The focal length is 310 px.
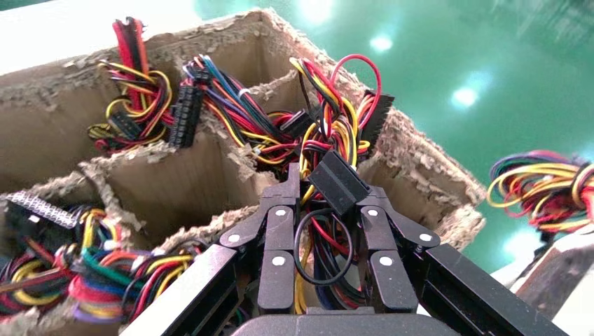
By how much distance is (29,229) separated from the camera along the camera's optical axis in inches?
6.48

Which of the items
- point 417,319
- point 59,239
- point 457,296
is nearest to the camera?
point 417,319

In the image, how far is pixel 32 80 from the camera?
20.9 centimetres

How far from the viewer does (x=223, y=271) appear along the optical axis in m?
0.085

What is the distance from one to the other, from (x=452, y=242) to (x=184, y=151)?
17.7 cm

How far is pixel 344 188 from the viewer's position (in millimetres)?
120

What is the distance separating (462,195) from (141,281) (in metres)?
0.182

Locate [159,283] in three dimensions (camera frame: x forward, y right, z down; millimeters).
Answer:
(138, -63, 51)

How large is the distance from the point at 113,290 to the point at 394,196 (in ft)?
0.613

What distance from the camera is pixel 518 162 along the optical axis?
24.6 cm

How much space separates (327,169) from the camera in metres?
0.123

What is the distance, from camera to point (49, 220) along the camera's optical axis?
16.1cm

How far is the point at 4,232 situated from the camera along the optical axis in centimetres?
17.5

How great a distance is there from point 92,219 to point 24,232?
0.050m

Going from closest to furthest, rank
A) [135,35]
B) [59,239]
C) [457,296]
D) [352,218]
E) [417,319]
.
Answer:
[417,319] < [457,296] < [352,218] < [59,239] < [135,35]

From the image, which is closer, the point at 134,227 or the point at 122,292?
the point at 122,292

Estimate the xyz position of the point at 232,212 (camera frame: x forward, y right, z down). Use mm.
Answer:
(193, -42, 26)

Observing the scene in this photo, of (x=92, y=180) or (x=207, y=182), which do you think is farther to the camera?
(x=207, y=182)

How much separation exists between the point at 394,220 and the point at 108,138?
22.2 centimetres

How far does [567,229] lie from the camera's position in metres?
0.220

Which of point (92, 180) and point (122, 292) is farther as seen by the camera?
point (92, 180)

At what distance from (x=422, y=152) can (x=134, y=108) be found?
212 mm

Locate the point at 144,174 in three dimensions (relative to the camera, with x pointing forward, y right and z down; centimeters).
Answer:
(21.0, -10.7, 0.2)
